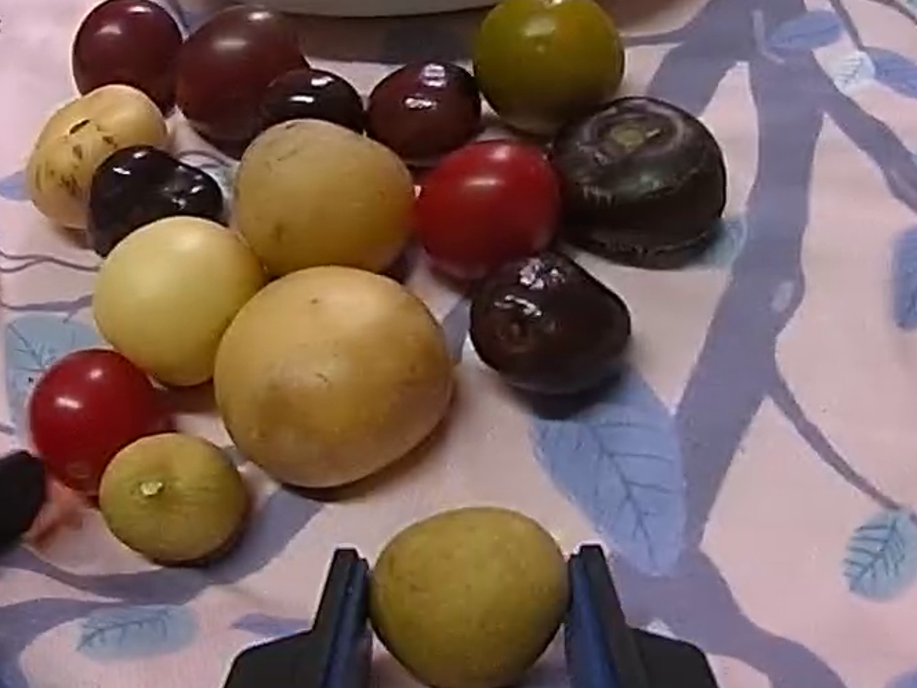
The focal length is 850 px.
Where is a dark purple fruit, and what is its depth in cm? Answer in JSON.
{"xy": [550, 326], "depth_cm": 16.1}
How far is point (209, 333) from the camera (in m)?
0.17
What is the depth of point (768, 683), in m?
0.11
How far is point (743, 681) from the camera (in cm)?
11.1
